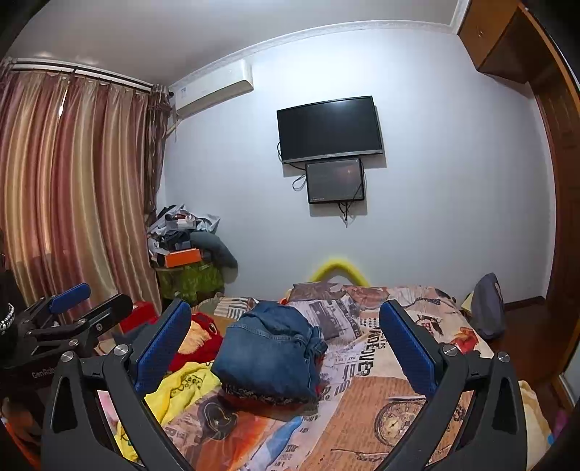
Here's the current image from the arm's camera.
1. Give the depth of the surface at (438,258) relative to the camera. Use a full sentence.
From the viewpoint of this photo, the surface at (438,258) is 133 centimeters away.
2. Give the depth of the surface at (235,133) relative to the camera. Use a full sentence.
From the viewpoint of this photo, the surface at (235,133) is 171 centimeters away.
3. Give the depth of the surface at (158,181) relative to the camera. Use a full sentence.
From the viewpoint of this photo, the surface at (158,181) is 197 centimeters away.
